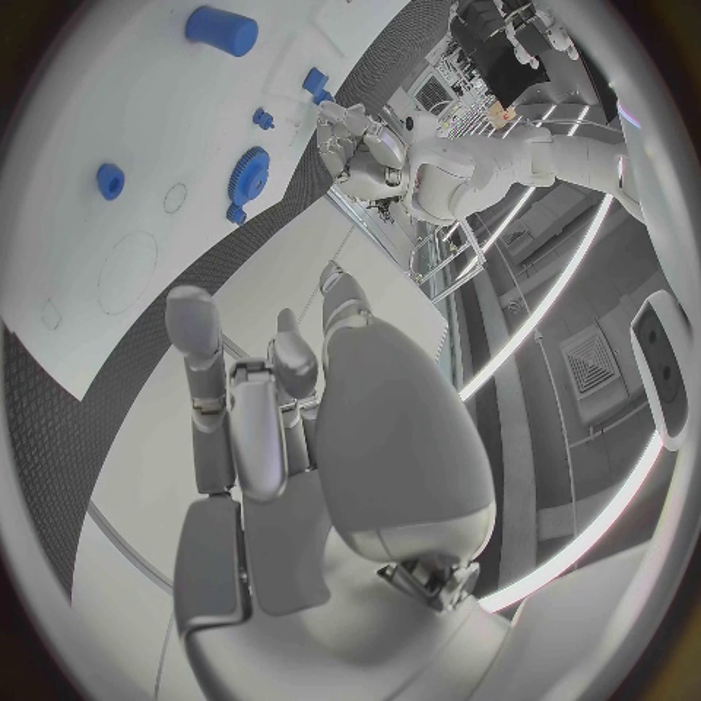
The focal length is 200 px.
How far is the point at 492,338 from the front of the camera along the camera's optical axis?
2.455m

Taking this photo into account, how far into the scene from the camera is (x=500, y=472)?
1.802 m

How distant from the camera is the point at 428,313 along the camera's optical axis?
1491 mm

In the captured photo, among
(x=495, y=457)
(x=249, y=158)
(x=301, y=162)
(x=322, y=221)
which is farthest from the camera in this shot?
(x=495, y=457)

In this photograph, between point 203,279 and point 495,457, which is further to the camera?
point 495,457

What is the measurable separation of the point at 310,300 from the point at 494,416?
2.560 metres

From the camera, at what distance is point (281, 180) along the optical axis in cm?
28.4

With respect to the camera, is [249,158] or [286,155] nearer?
[249,158]

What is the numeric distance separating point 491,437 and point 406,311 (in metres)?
1.913

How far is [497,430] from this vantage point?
2046mm

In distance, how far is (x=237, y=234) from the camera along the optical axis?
275mm

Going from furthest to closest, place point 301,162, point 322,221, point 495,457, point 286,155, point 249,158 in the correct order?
point 495,457 > point 322,221 > point 301,162 > point 286,155 > point 249,158

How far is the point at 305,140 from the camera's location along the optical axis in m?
0.251

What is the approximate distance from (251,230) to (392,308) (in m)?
1.263

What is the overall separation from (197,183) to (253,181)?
0.231ft

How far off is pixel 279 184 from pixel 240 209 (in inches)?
4.98

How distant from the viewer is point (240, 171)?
0.528 feet

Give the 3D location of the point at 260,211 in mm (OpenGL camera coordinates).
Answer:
(-146, 196, -297)

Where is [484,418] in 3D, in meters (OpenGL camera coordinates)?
(1.878, -0.728, -2.221)

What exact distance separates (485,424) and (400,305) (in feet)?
6.319

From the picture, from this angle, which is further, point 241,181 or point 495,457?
point 495,457

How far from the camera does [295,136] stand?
21.8 centimetres

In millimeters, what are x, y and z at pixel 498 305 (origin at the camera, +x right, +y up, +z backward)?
(2381, 555, -2484)
